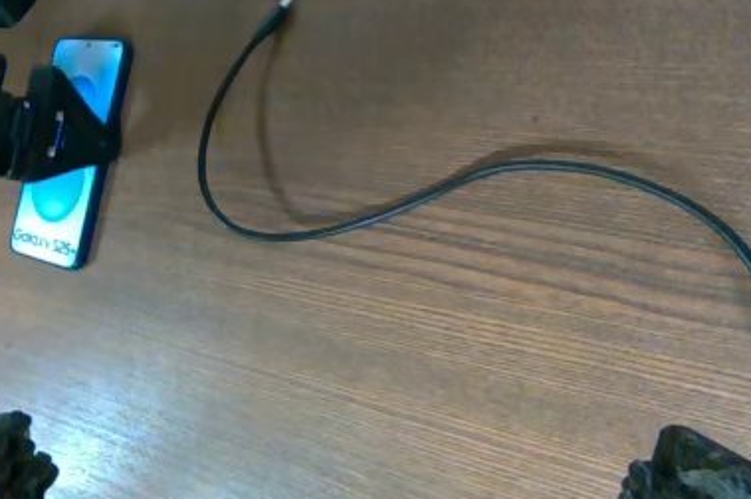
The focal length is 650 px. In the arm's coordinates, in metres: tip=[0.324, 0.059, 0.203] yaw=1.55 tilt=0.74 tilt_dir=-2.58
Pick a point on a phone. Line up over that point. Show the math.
Phone: at (56, 218)
Where the gripper would land: (565, 371)
Offset right in the image ≈ -0.327 m
Offset up in the image ≈ 0.090 m
Image right, in the arm's axes = (cos(yaw), sin(yaw)) = (cos(1.55), sin(1.55)) = (0.021, 1.000)
Image up, in the arm's axes = (-sin(yaw), cos(yaw)) = (-1.000, 0.021)
Move = offset right · image right + offset up · image up = -0.327 · (0.021, 1.000) + 0.090 · (-1.000, 0.021) = (-0.097, -0.325) m
Target = tip + move = (0.324, 0.059) + (-0.097, -0.325) = (0.227, -0.266) m
Length of the move = √((-0.097)² + (-0.325)²) = 0.339 m
Lined up before the move (within 0.02 m)? 0.339 ≥ 0.02, so no
